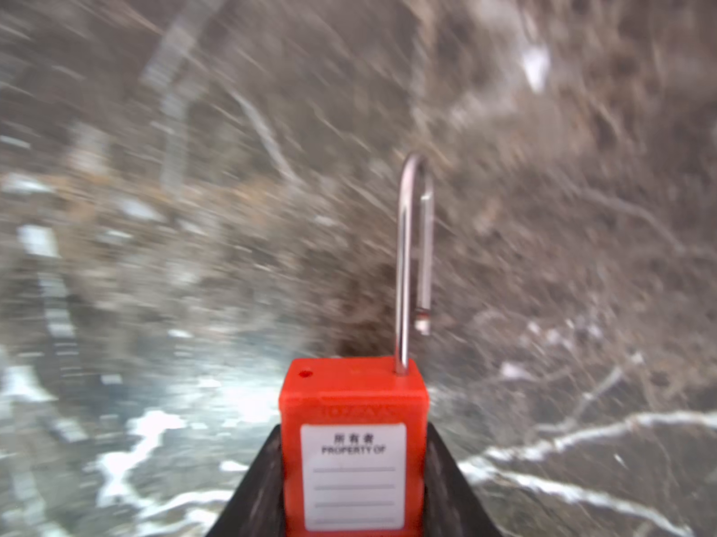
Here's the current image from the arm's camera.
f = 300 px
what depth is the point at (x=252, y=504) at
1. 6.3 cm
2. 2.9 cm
1.
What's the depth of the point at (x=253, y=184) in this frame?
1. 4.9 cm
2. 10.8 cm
2.
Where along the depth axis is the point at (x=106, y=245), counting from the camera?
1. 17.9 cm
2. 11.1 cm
2.
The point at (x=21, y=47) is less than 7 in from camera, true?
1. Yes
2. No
1.
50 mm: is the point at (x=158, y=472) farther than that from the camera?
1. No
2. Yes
2.
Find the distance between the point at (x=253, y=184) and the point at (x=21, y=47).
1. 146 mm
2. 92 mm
2.
